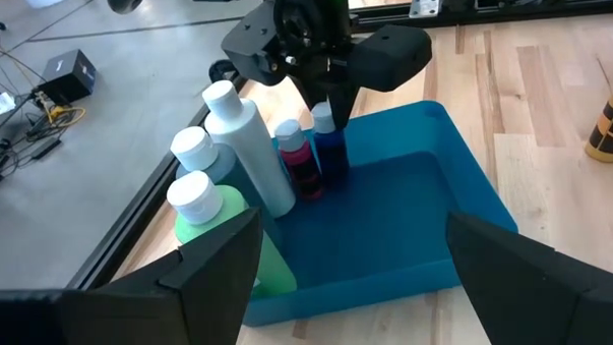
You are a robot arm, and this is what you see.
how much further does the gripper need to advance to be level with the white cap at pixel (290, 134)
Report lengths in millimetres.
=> 211mm
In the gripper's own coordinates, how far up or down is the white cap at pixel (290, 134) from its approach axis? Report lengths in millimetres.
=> 26mm down
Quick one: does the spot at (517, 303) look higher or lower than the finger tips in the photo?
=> Lower
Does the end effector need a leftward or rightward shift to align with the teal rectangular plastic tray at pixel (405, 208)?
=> Right
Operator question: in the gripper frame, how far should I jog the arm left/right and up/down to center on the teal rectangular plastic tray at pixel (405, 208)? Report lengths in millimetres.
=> 74mm right and 108mm down
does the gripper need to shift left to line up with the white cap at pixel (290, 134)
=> Yes
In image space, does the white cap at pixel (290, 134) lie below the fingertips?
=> No
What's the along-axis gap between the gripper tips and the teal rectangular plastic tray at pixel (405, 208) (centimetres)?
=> 21.9cm
